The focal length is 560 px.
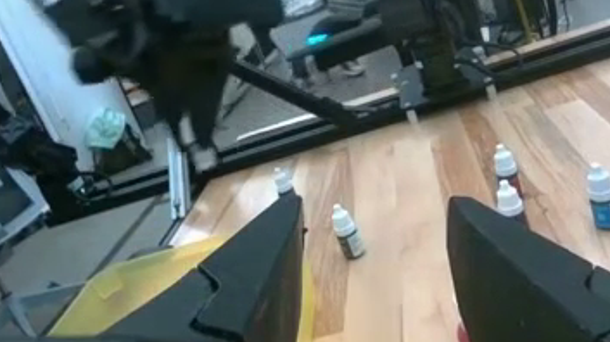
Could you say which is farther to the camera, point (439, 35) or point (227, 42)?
point (439, 35)

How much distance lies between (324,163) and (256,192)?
9.4 cm

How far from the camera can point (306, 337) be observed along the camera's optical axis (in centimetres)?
41.5

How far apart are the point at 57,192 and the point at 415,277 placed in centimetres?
63.7

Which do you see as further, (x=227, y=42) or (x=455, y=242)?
(x=227, y=42)

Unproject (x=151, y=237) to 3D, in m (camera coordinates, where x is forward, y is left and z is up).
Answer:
(0.701, 0.188, -0.080)

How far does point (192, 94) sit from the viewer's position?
40.4cm

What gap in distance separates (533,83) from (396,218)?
1.093ft

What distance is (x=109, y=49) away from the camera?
1.234 ft

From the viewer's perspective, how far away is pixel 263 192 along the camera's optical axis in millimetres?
703

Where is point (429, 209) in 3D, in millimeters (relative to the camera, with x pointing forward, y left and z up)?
(523, -116, -35)

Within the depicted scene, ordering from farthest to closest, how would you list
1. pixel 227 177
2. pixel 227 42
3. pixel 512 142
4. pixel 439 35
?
pixel 227 177 > pixel 439 35 > pixel 512 142 > pixel 227 42

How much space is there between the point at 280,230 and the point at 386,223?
44.5 cm

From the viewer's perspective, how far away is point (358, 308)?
426 millimetres

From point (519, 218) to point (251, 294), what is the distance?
0.389 meters

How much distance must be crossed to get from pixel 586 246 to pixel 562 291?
378mm

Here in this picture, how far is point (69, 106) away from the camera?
123.74 inches

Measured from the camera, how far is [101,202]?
0.875m

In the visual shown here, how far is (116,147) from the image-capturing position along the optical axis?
2944 mm

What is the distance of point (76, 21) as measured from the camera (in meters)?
0.368

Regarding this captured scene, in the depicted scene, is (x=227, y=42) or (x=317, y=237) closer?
(x=227, y=42)

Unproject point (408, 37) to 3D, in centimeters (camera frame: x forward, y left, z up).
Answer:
(67.2, -12.8, 16.4)

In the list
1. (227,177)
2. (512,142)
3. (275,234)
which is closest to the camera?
(275,234)
